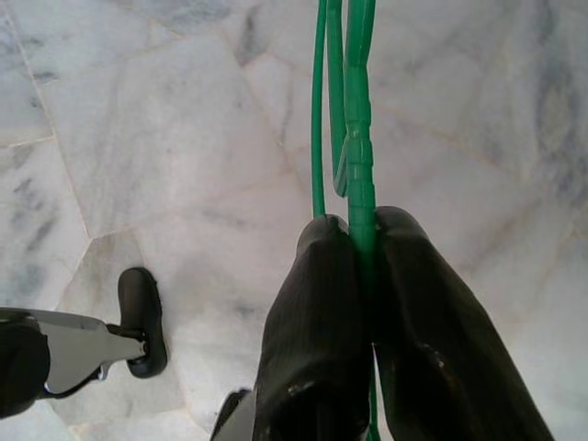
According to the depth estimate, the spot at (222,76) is 69cm from the camera.
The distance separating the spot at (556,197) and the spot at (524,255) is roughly 12cm.
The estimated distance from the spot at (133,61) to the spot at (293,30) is 31cm.
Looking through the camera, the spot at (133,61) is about 71cm away.
